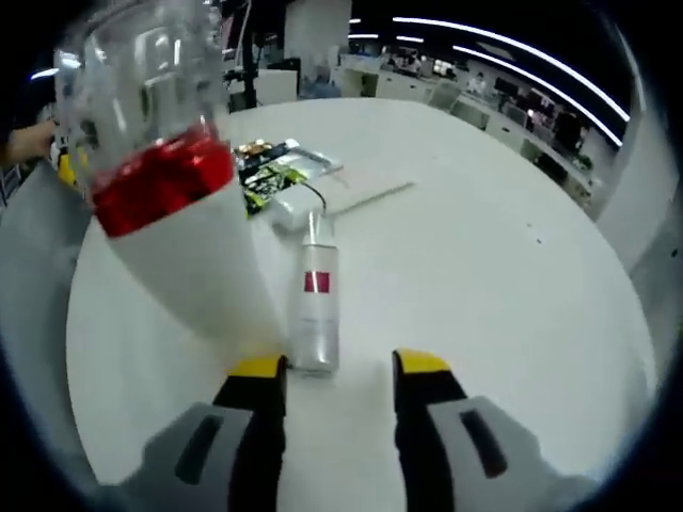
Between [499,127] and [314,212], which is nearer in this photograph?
[314,212]

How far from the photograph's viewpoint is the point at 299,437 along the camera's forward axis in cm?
9.6

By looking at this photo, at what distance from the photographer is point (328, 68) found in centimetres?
278.8

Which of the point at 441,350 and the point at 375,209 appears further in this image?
the point at 375,209

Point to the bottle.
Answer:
[180,235]

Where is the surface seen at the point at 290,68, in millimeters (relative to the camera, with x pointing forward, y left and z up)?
(3095, 925, 3557)

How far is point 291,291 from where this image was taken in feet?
0.525

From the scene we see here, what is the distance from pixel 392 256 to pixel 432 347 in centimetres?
8.4

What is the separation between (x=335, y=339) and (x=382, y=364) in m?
0.040

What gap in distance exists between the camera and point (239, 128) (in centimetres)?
38.6

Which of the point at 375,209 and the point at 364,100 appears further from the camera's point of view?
the point at 364,100

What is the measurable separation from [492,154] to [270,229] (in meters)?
0.598

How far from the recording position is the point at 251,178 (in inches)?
9.76

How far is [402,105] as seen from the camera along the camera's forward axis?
66.9 cm

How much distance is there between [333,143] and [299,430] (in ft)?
1.226

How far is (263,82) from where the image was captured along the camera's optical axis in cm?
140.6

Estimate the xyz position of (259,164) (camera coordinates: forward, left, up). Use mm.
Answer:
(269, 106, 121)

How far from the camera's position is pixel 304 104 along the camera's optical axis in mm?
537
